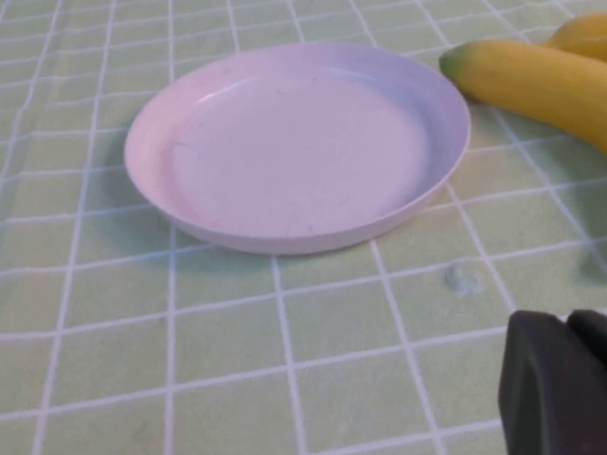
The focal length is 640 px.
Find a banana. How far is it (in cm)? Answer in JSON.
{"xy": [569, 92], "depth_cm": 34.5}
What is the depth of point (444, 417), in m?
0.240
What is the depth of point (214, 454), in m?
0.236
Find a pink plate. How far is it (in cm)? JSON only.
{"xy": [291, 151], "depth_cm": 37.3}
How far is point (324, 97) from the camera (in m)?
0.413
